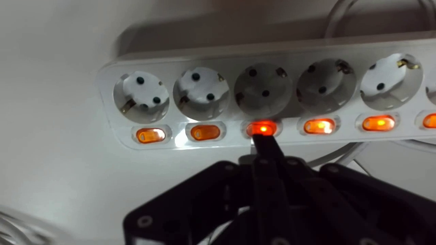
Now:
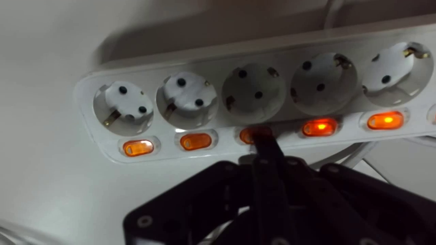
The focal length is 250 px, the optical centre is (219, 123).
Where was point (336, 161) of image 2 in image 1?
[331, 160]
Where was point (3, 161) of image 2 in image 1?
[13, 142]
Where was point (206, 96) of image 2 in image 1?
[218, 91]
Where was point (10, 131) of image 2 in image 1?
[23, 114]
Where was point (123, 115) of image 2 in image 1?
[138, 104]
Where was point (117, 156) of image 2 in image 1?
[130, 143]
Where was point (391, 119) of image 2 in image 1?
[383, 122]
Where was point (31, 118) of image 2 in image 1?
[45, 102]
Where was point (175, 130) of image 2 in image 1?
[187, 120]
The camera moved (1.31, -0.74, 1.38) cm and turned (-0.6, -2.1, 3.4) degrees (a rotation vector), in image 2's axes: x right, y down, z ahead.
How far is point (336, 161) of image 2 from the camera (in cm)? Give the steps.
In image 1: (331, 160)
Lens distortion: small
Corrected for the turn = (331, 160) rotated by (0.6, 2.1, -3.4) degrees = (344, 151)
Parallax in y = 151 − 161 = -10 px
Pixels from centre = 151 − 123 = 28 px
Depth = (focal length × move down − pixels from centre × move ahead) ÷ parallax = (250 × (-0.74) − 28 × 1.38) ÷ (-10) = (-185 − 38.64) ÷ (-10) = -223.64 ÷ (-10) = 22.4 cm
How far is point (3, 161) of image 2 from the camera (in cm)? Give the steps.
In image 1: (13, 142)
Lens distortion: small
Corrected for the turn = (13, 142) rotated by (0.6, 2.1, -3.4) degrees = (29, 150)
Parallax in x = 29 − 3 = 26 px
Pixels from centre = 29 − 219 = -190 px
Depth = (focal length × move right − pixels from centre × move ahead) ÷ parallax = (250 × 1.31 − (-190) × 1.38) ÷ 26 = (327.5 − (-262.2)) ÷ 26 = 589.7 ÷ 26 = 22.7 cm
